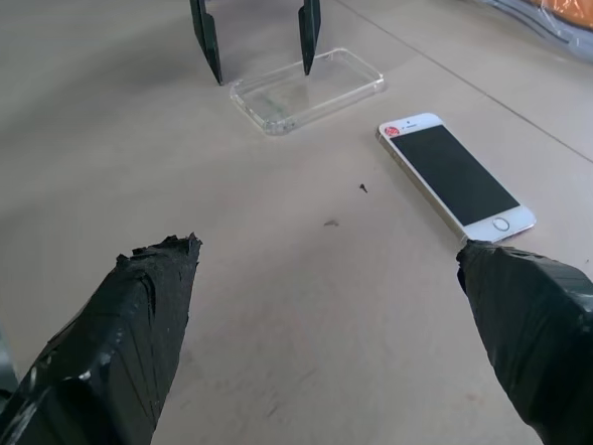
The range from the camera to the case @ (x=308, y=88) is fourteen inches.
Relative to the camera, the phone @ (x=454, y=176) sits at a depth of eleven inches.
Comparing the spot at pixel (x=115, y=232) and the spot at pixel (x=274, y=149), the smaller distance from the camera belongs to the spot at pixel (x=115, y=232).
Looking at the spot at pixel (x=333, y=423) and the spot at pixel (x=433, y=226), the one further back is the spot at pixel (x=433, y=226).
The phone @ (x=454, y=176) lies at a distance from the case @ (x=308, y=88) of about six inches.
